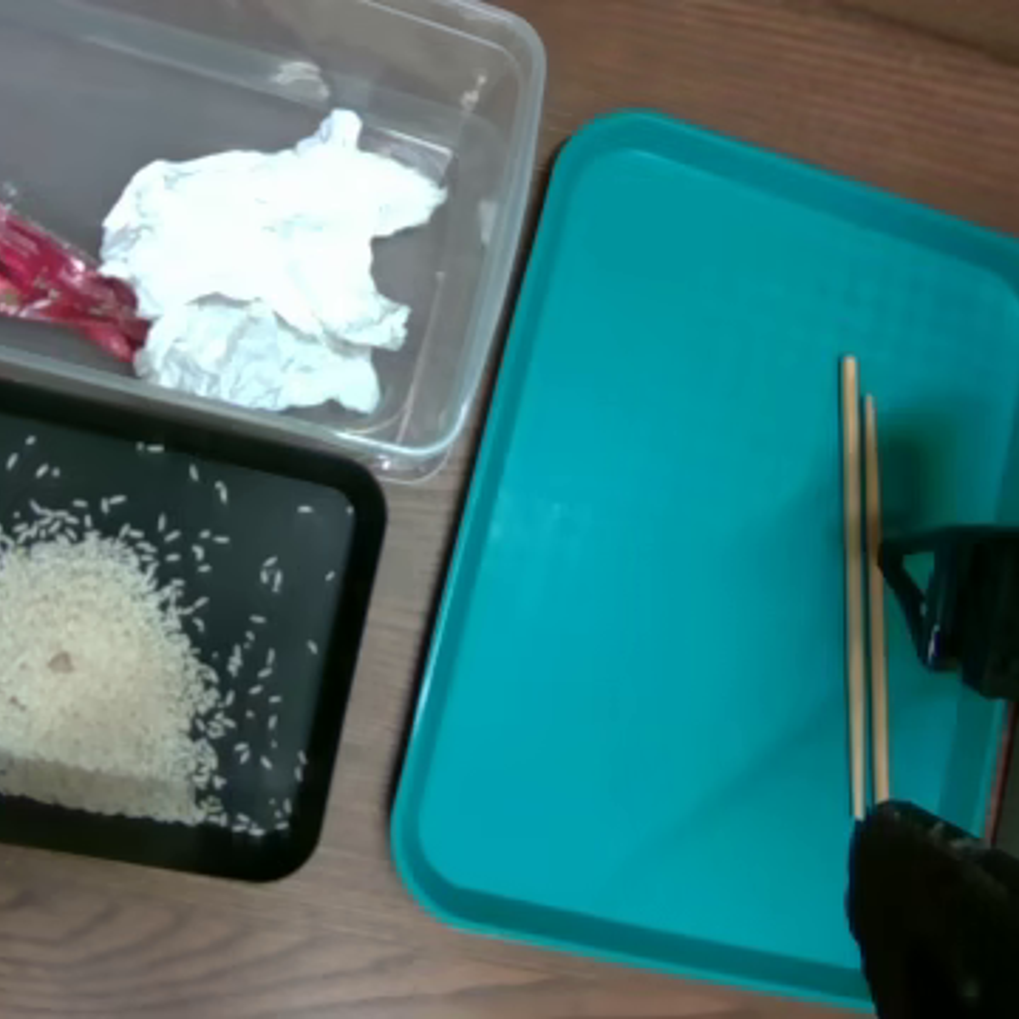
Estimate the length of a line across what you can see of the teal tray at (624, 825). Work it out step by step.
True span ≈ 41.7 cm
Edge pixels: (636, 963), (837, 179)
Span in pixels = √((837 - 636)² + (963 - 179)²) = 809 px
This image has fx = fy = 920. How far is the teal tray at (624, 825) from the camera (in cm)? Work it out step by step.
Distance = focal length · true span / span in pixels = 920 · 41.7 / 809 = 47.4 cm
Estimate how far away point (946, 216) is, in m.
0.495
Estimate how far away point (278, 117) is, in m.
0.448
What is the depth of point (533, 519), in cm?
46.0
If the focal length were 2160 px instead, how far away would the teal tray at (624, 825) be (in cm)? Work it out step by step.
Distance = focal length · true span / span in pixels = 2160 · 41.7 / 809 = 111.3 cm
